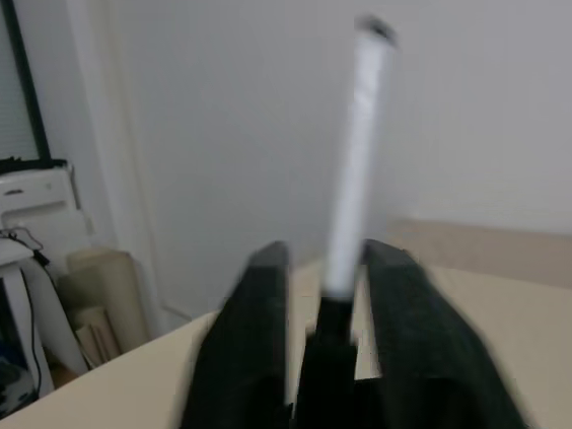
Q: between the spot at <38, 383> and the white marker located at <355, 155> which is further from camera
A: spot at <38, 383>
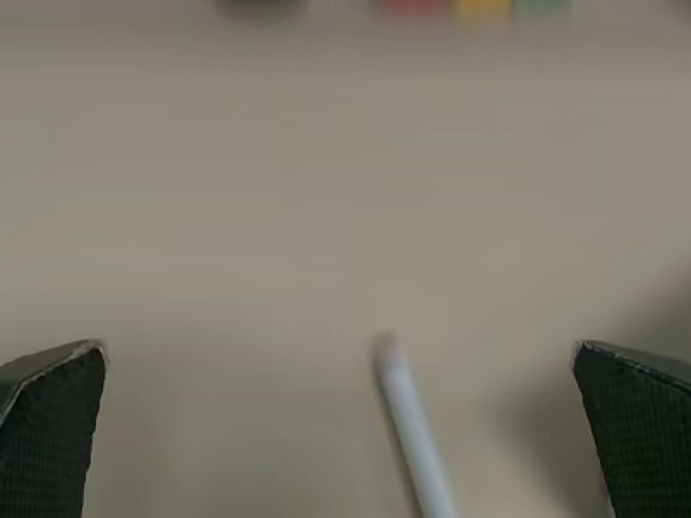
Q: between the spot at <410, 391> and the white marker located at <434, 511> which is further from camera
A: spot at <410, 391>
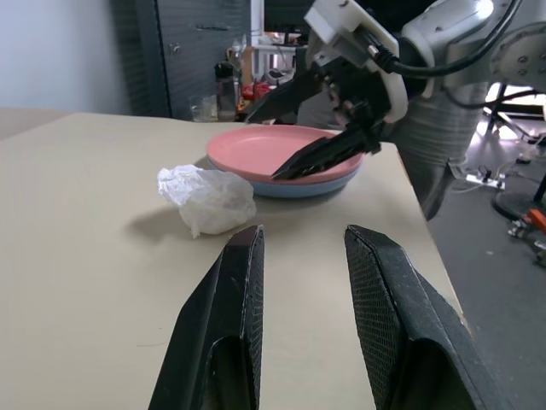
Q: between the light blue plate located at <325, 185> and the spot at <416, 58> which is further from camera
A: light blue plate located at <325, 185>
